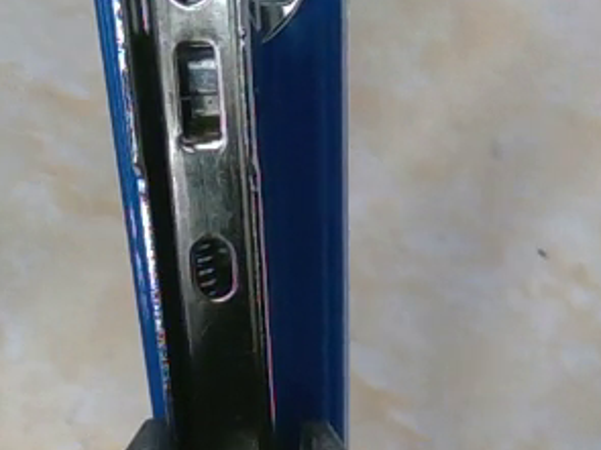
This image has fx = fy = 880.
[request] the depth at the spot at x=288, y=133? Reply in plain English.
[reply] 12.8 centimeters.
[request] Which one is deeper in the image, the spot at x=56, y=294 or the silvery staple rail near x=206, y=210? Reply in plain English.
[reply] The farther one is the spot at x=56, y=294.
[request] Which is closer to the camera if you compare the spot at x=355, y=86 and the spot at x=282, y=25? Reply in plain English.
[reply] The spot at x=282, y=25.
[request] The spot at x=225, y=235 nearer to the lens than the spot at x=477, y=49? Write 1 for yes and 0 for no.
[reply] 1
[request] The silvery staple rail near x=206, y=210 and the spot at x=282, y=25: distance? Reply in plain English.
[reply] 2.8 centimeters or so.
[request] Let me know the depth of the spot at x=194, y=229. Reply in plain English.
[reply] Somewhere near 11.7 centimeters.
